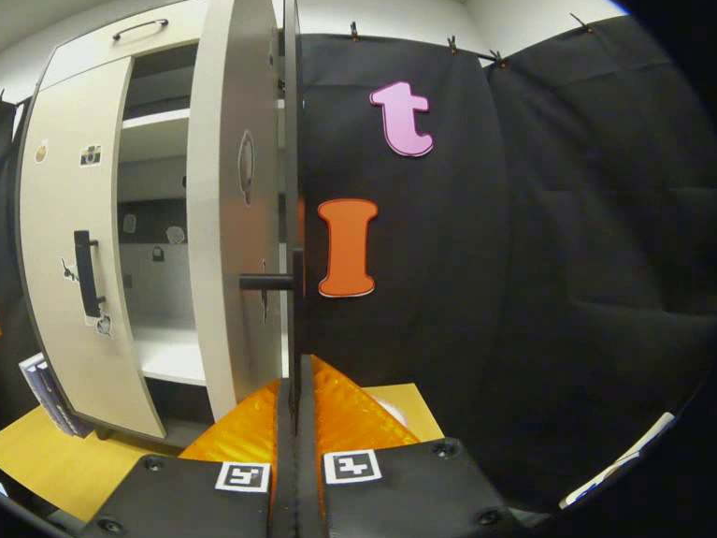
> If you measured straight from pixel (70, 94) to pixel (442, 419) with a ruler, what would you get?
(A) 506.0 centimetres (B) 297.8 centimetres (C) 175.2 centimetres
(C) 175.2 centimetres
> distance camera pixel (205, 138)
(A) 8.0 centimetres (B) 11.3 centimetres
(B) 11.3 centimetres
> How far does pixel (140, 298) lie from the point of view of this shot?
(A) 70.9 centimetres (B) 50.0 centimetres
(A) 70.9 centimetres
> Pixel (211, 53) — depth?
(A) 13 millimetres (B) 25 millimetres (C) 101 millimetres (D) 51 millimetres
(C) 101 millimetres
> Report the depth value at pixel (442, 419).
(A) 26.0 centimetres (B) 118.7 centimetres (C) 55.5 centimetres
(B) 118.7 centimetres
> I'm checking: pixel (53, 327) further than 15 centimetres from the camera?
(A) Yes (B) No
(A) Yes
